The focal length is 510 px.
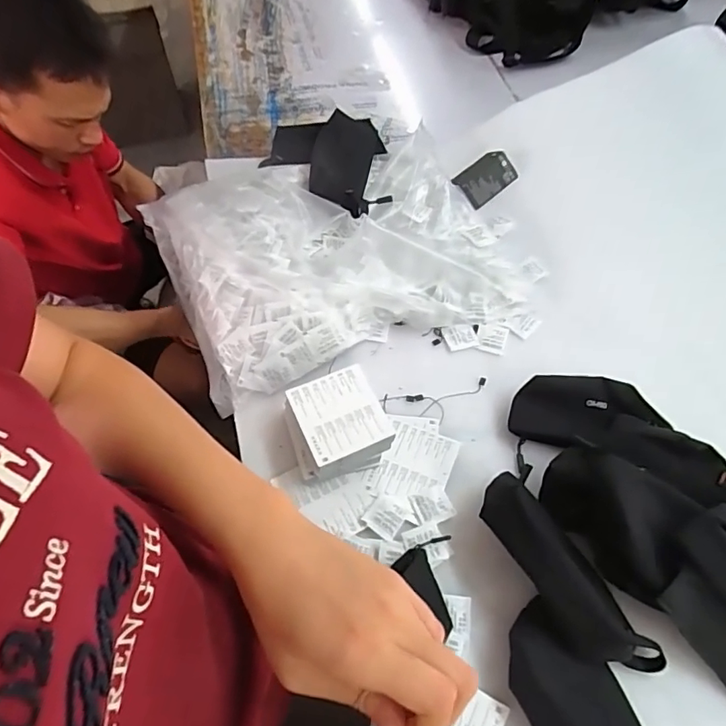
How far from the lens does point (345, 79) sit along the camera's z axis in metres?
1.020

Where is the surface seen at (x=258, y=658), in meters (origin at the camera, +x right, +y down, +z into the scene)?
(-0.060, 0.171, 0.295)

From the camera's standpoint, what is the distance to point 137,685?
22.3 centimetres

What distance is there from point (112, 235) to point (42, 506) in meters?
0.979

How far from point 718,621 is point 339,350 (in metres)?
0.472

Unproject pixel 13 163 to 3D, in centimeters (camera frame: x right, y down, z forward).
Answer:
(-56.1, -32.0, 83.3)

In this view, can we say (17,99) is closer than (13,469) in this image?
No

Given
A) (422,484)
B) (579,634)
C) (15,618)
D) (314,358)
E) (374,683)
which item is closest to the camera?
(15,618)

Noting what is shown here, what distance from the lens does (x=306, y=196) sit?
2.426 ft

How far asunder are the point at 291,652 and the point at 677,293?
1156mm

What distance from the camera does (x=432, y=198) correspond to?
0.786 meters

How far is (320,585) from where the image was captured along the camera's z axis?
24.6cm

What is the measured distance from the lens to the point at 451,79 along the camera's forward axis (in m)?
1.202

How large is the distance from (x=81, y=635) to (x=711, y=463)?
58.0cm

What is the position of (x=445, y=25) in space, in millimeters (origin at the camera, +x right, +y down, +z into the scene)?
(193, -784, 1183)

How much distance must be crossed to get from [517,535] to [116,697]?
1.220ft

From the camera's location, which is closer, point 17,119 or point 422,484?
point 422,484

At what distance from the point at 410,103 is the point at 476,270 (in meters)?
0.830

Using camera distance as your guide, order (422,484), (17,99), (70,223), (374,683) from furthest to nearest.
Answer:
(70,223) > (17,99) > (422,484) > (374,683)

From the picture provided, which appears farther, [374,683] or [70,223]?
[70,223]

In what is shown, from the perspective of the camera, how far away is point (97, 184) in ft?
3.252

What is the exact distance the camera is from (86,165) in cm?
94.6

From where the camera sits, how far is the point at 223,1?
1148 millimetres
